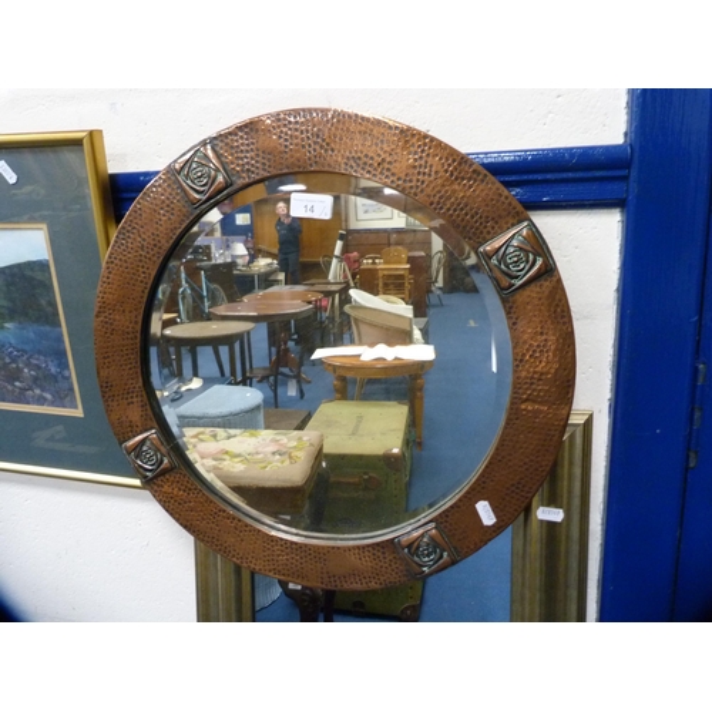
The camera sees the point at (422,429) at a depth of 87.4 cm.
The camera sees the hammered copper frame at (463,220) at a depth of 78.4 cm.
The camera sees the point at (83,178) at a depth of 93.3 cm.
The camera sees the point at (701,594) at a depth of 93.3 cm.
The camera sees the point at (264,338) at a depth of 87.7 cm.
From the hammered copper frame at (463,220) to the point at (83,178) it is 48.3 cm.
